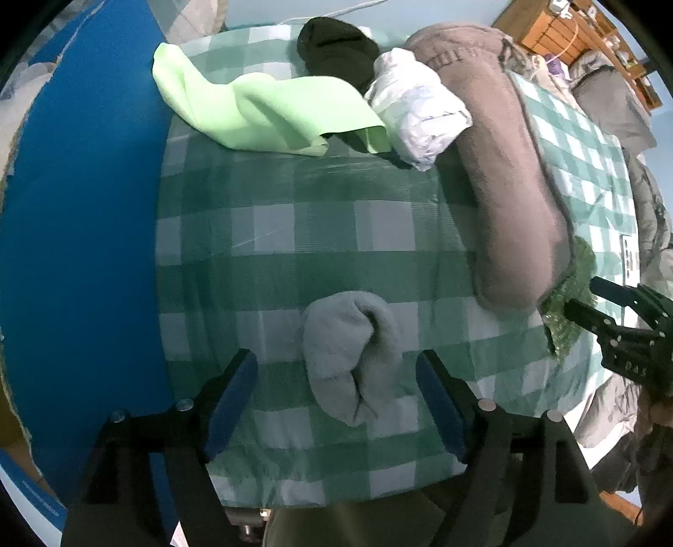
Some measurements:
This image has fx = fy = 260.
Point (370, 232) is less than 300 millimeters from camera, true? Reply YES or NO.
YES
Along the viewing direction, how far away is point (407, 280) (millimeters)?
Point (407, 280) sits about 146 millimeters away.
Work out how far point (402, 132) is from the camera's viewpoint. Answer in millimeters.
Maybe 103 millimeters.
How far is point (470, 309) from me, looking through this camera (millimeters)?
151 millimeters from the camera.
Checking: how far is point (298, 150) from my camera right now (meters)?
Around 0.130 meters.
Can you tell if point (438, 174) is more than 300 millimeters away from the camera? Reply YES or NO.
NO
